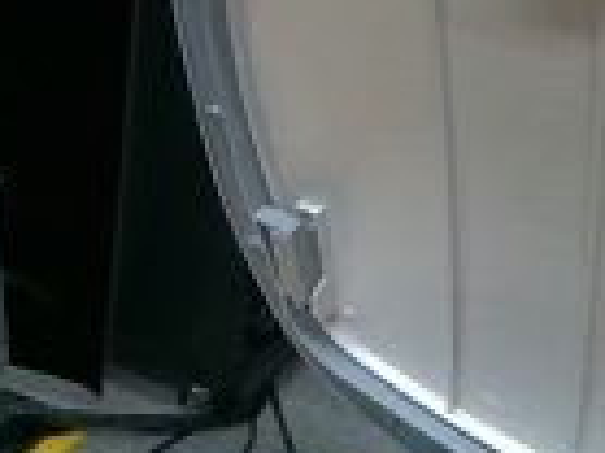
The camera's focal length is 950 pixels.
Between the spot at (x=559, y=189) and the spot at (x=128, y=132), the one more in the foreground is the spot at (x=559, y=189).
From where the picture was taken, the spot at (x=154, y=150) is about 1.45 m away.
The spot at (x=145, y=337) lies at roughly 1.60 m from the camera.
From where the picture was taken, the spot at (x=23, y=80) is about 1.39 m away.
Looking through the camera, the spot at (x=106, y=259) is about 1.53 m away.
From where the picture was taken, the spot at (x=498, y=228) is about 0.21 m away.
